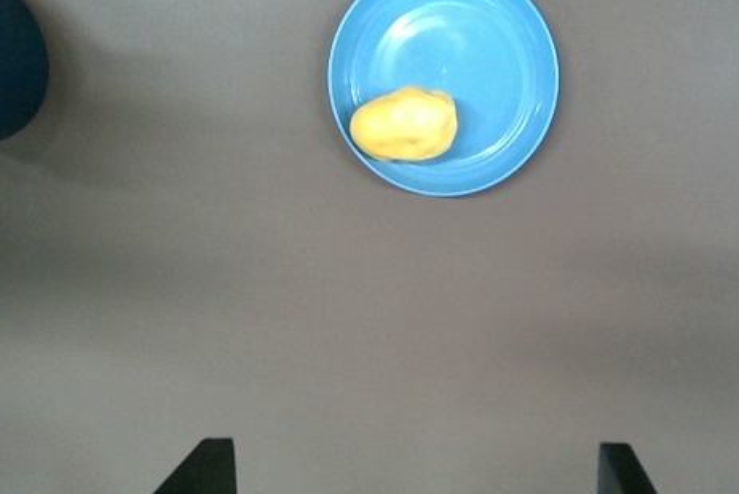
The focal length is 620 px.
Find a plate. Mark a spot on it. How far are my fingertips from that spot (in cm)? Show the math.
Where the fingertips would meet: at (423, 456), depth ≈ 16.4 cm
Plate: at (439, 24), depth ≈ 54.0 cm
Ahead = object depth − fingertip depth = 54.0 − 16.4 = 37.6 cm
Right of the fingertips ≈ -1.0 cm
Down from the fingertips ≈ -24.0 cm
Distance = √(ahead² + right² + down²) = √(37.6² + (-1.0)² + (-24.0)²) = 44.6 cm
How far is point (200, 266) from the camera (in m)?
0.60
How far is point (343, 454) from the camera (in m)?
0.65
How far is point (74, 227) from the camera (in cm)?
59.1
